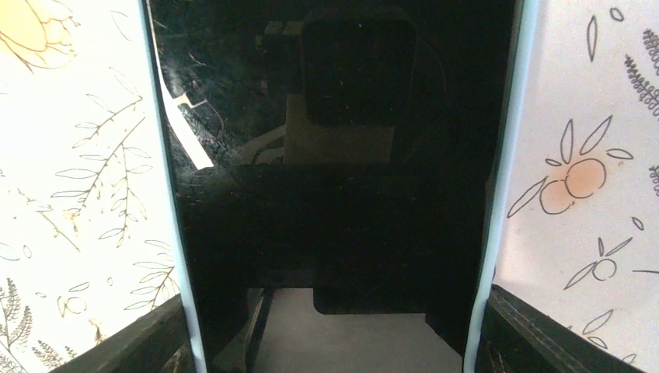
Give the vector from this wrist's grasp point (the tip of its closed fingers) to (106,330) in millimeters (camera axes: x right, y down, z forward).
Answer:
(-70, 9, 4)

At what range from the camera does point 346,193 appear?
79mm

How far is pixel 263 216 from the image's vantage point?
8.0cm

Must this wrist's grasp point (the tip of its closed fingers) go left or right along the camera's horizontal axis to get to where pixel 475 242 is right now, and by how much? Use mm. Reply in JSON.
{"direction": "right", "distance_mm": 34}

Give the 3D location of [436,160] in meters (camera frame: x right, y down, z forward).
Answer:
(0.024, -0.007, 0.077)

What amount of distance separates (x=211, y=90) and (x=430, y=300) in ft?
0.242

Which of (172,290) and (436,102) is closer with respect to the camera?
(436,102)

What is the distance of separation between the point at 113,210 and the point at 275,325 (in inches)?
2.06

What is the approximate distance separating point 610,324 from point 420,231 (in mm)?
71

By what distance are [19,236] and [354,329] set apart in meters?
0.094

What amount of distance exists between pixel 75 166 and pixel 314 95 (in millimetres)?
63

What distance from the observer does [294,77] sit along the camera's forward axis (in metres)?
0.071

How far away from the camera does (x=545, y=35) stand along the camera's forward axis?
7.3 centimetres

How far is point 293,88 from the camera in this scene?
72 mm

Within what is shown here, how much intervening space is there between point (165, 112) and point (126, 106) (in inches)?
0.54

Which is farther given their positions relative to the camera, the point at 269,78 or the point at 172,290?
the point at 172,290

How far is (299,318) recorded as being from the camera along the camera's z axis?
8.9 centimetres

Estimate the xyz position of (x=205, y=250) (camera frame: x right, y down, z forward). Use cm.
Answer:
(-3.1, 1.5, 8.1)

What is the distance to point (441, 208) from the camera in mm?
80

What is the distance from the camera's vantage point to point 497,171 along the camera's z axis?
0.079 meters

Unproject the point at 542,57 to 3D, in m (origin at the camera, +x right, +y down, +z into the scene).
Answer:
(0.048, -0.030, 0.075)

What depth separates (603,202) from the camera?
0.086 metres

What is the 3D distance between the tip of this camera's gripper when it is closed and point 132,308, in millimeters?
60

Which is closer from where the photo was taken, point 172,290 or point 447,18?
point 447,18
